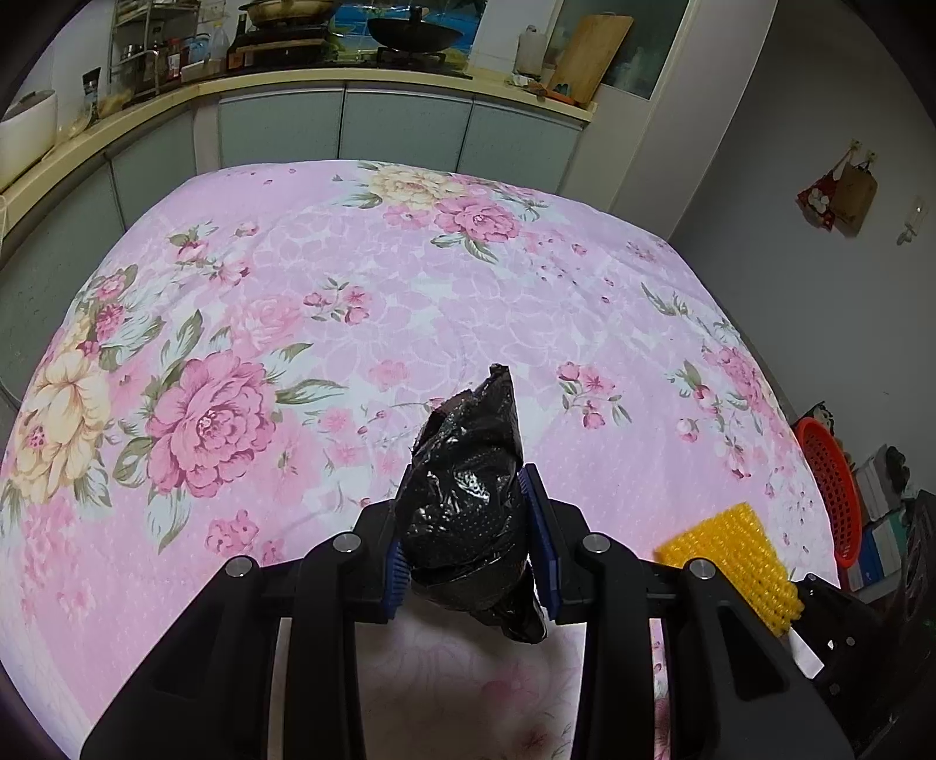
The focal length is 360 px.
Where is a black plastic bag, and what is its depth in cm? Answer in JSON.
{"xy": [460, 507], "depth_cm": 7.6}
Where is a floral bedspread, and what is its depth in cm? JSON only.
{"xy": [241, 381], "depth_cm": 15.9}
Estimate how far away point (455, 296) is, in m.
0.23
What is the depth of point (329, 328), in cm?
19.3
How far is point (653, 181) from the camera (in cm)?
82.7
